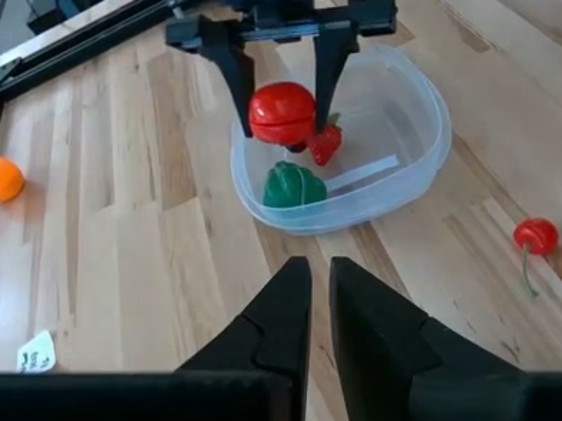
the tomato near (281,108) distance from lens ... 33 centimeters
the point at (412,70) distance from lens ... 42 centimeters
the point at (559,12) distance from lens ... 42 centimeters
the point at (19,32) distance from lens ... 325 centimeters
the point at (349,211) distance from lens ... 34 centimeters
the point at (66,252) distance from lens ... 46 centimeters
